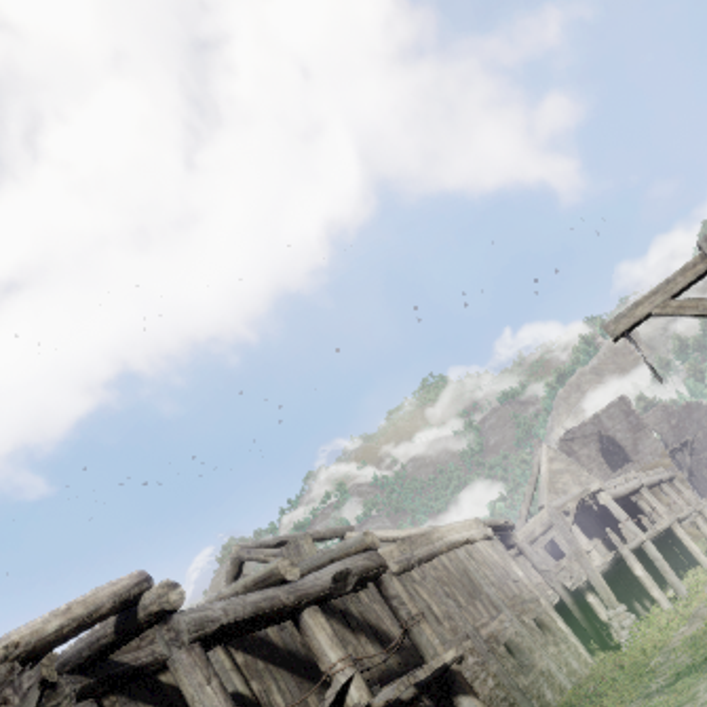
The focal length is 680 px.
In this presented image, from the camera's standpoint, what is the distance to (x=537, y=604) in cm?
1941

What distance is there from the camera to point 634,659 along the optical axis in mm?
14937

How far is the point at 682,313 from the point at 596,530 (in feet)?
77.3

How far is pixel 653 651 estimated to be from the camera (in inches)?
561

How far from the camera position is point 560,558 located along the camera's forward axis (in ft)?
93.8

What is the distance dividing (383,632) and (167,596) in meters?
6.83

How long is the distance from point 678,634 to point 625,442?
105 ft

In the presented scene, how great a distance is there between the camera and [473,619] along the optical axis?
54.6 feet

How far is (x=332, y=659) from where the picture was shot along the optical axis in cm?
959

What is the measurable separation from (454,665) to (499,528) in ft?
36.7

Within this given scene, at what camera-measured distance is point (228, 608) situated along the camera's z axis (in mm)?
9117

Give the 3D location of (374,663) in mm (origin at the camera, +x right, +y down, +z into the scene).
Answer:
(421, 6424, 13158)

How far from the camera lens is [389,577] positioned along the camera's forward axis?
1189 cm

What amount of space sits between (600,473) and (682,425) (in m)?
25.2

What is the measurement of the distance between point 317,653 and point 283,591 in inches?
41.3

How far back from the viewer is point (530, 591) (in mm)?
19669

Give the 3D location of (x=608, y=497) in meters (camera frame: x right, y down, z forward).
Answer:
(10.24, 5.76, 25.27)

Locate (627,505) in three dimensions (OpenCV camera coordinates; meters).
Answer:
(14.22, 7.87, 32.44)
